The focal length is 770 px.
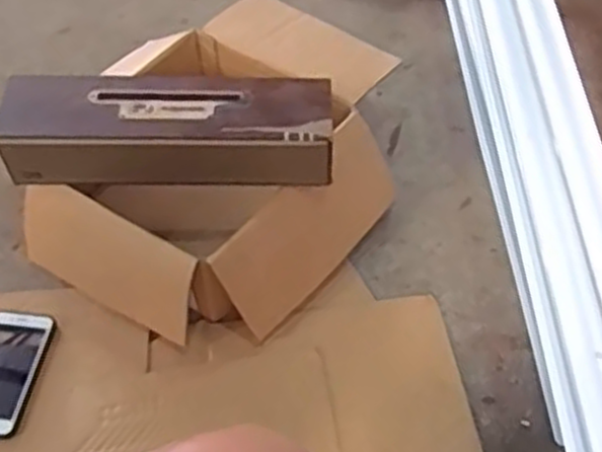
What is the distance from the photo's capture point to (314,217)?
3.069ft

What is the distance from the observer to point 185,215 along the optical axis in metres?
1.09

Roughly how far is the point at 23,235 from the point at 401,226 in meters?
0.50

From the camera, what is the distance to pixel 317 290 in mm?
995

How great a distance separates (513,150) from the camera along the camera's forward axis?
93.9cm

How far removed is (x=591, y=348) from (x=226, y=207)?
1.767 ft

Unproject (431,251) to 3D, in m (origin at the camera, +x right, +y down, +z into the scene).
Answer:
(0.177, 0.035, 1.030)

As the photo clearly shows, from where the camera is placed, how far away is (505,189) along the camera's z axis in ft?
2.99

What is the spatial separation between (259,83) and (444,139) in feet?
1.16

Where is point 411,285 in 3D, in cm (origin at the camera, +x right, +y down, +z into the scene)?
(14.6, 7.8, 99.5)

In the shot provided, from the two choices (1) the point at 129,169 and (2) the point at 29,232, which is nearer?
(1) the point at 129,169

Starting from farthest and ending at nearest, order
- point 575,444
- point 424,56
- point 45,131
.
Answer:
point 424,56 → point 45,131 → point 575,444

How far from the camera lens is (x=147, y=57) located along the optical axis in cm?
112.1

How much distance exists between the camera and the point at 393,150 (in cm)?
115.2

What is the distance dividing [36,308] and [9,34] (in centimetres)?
55.8

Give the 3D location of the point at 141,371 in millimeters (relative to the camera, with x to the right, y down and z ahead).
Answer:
(-190, 175, 933)

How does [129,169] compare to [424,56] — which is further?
[424,56]

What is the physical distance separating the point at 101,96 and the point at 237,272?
0.26m

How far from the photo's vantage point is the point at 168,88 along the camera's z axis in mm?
923

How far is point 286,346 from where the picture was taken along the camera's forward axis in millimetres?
941

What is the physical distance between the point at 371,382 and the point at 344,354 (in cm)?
5.1

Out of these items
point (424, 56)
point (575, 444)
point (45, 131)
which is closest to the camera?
point (575, 444)

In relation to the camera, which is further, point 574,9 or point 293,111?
point 574,9
